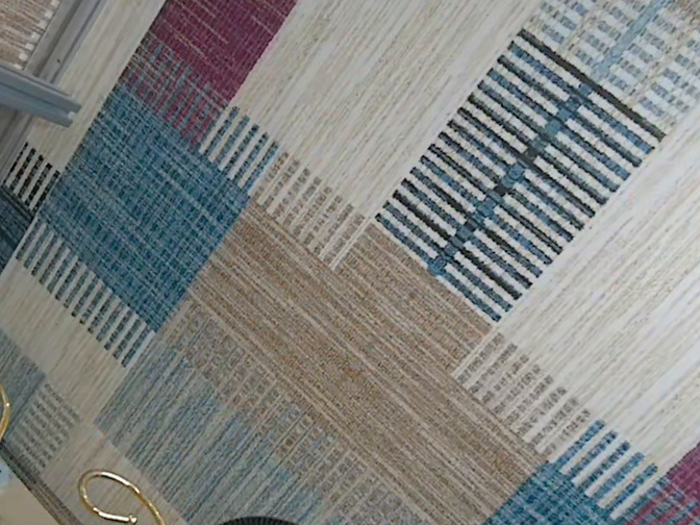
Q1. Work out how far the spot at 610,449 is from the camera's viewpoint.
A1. Around 29.1 in.

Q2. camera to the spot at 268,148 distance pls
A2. Around 31.0 in.

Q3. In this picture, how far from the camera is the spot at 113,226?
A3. Around 32.2 in.

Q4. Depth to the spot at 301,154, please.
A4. Around 30.8 in.

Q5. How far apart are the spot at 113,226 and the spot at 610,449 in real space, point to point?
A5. Around 23.0 in.

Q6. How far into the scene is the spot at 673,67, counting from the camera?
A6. Around 28.6 in.

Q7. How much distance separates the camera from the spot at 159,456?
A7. Around 32.0 in.

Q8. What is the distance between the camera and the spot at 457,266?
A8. Around 29.8 in.

